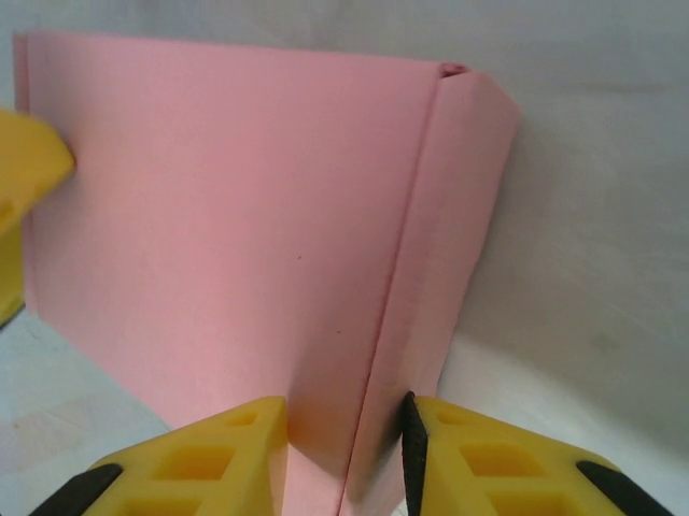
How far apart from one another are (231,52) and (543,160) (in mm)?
72

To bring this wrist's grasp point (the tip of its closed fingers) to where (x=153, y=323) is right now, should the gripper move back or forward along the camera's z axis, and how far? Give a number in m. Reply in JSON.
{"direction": "forward", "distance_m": 0.022}

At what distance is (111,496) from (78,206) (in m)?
0.10

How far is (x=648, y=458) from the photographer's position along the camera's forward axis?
0.299 ft

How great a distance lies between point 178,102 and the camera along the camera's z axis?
0.09 m

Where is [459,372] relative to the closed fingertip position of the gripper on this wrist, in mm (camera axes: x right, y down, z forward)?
(31, -4, 22)

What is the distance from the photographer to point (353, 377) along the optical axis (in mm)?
78

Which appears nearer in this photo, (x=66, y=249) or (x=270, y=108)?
(x=270, y=108)

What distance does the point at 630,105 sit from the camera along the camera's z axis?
3.42 inches

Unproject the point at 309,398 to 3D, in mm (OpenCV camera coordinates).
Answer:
(-6, 28, 85)

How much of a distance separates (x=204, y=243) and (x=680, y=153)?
10.1cm

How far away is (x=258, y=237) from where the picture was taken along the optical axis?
0.09 m

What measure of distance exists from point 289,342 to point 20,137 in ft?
0.32

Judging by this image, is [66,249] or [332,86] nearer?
[332,86]

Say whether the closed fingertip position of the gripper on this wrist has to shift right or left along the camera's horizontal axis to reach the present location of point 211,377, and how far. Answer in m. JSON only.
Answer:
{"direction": "left", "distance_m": 0.033}

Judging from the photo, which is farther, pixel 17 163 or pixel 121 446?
pixel 121 446

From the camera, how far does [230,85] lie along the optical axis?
8.4cm

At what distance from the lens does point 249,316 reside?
9.1 cm

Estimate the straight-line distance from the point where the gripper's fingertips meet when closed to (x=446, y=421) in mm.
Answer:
24

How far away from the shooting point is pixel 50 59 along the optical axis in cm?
12.2

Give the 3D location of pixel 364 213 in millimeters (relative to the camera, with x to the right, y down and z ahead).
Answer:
(4, -8, 71)

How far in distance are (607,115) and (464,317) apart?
5.7cm

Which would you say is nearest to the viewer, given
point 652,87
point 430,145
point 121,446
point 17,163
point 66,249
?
point 430,145

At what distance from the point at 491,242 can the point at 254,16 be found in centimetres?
11.2

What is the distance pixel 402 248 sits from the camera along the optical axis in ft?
0.23

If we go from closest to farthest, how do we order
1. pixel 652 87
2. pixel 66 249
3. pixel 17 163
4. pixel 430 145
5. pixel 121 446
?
pixel 430 145
pixel 652 87
pixel 17 163
pixel 66 249
pixel 121 446

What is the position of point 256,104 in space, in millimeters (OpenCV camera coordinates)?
(-16, -30, 81)
